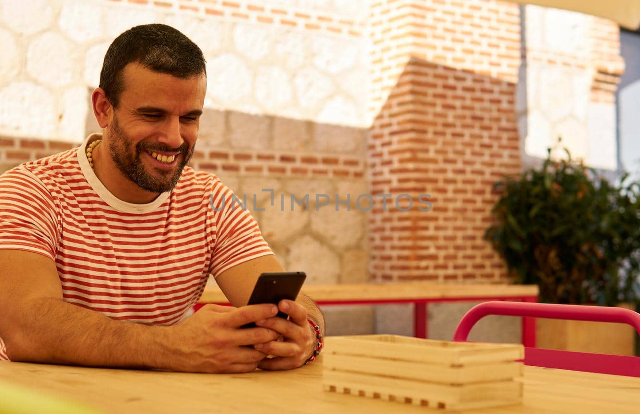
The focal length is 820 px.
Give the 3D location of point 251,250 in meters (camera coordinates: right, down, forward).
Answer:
(-0.16, 0.10, 1.98)

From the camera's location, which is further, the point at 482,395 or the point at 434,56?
the point at 434,56

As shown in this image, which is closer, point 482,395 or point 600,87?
point 482,395

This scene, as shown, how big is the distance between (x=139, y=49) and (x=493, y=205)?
447 centimetres

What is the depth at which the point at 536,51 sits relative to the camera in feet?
20.7

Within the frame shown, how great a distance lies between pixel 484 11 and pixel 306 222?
2.01m

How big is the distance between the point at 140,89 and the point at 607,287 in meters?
4.90

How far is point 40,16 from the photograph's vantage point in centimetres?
467

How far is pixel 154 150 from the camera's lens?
187cm

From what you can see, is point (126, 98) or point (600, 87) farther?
point (600, 87)

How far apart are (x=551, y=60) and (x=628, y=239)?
1520mm

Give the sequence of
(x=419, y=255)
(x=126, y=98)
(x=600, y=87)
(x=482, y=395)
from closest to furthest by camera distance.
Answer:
(x=482, y=395) < (x=126, y=98) < (x=419, y=255) < (x=600, y=87)

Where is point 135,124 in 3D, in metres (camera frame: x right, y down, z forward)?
(-0.42, -0.19, 1.87)

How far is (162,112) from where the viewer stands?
186 centimetres

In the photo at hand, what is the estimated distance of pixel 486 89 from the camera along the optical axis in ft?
19.3

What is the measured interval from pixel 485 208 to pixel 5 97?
3294 millimetres

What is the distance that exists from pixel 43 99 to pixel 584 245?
3664 mm

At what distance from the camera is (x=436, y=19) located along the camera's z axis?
5634mm

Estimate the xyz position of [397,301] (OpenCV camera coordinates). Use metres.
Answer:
(0.41, 0.50, 4.35)

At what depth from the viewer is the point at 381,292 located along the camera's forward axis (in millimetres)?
4293

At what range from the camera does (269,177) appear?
5346mm

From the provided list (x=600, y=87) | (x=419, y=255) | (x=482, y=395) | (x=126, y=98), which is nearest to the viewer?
(x=482, y=395)

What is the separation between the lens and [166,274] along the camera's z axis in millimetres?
1845
